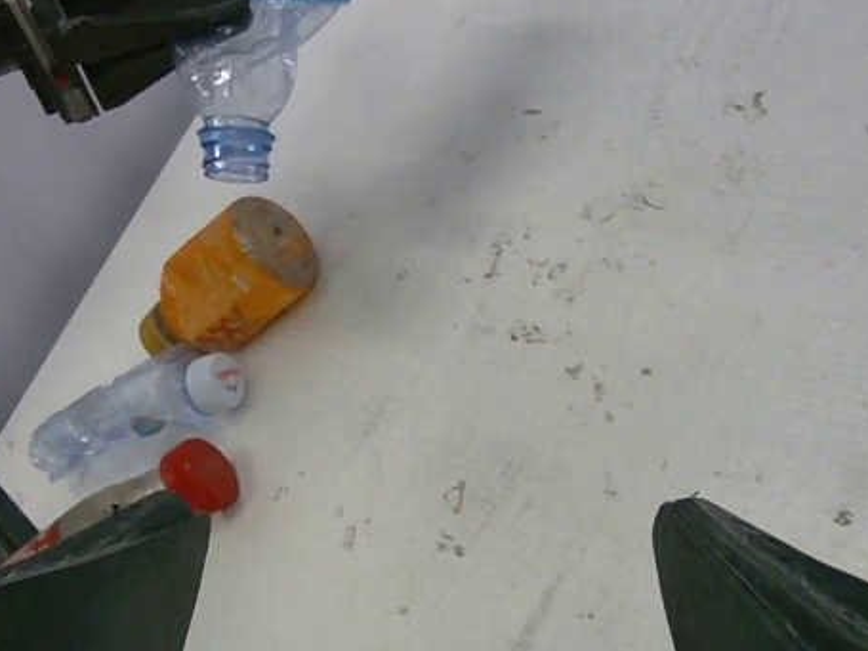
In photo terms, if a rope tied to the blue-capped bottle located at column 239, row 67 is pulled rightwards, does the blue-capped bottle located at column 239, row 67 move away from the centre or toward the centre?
toward the centre

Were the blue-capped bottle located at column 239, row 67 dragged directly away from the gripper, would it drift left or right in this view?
left

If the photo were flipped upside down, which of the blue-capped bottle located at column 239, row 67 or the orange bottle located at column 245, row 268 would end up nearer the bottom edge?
the blue-capped bottle

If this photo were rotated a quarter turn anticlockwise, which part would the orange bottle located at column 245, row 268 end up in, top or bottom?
bottom

